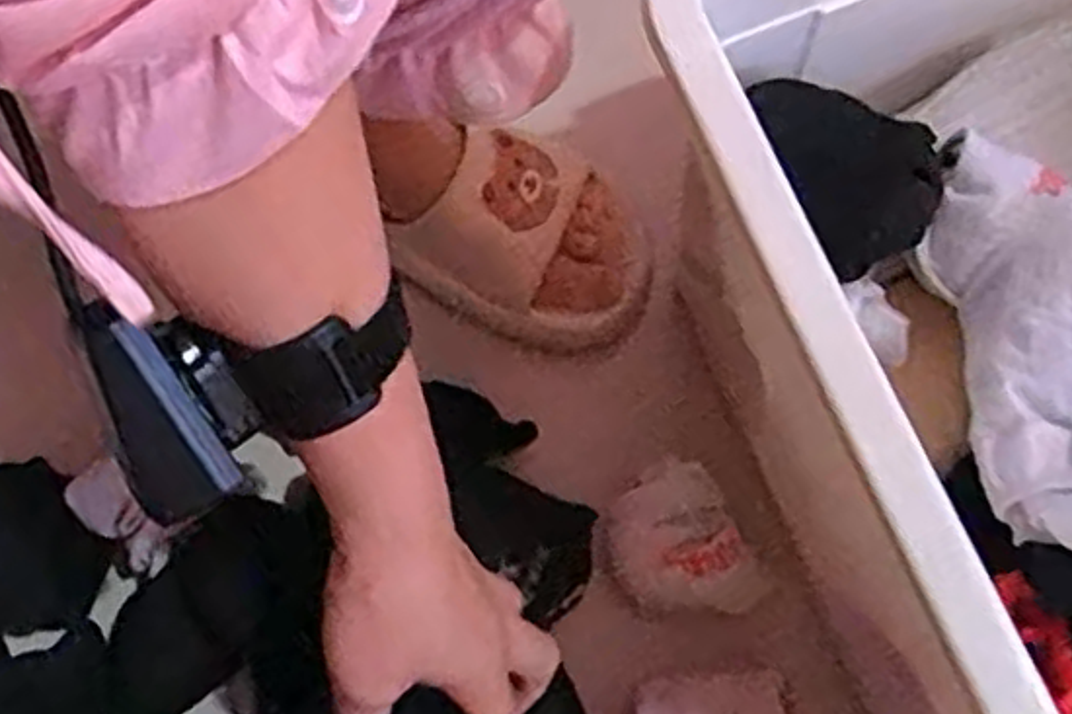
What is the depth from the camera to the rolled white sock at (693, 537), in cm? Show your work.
Edge pixels: (649, 467), (733, 615)
True size across the line of sight ≈ 8.4 cm
Apparent size = √((733 − 649)² + (615 − 467)²) = 170 px
Focal length ≈ 1120 px
Distance = focal length × true size ÷ apparent size = 1120 × 8.4 ÷ 170 = 55.3 cm
